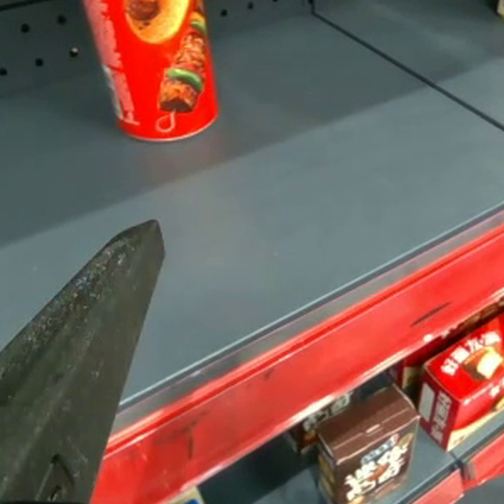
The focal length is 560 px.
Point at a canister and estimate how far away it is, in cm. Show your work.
Position in the image: (146, 51)
Endpoints: (100, 57), (208, 42)
Size in the image = √((208 − 100)² + (57 − 42)²) = 109 px
Real size ≈ 6.1 cm
Depth = focal length × real size ÷ size in the image = 560 × 6.1 ÷ 109 = 31.3 cm
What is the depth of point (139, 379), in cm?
23.1
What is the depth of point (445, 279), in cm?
28.7
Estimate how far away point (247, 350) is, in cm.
24.1
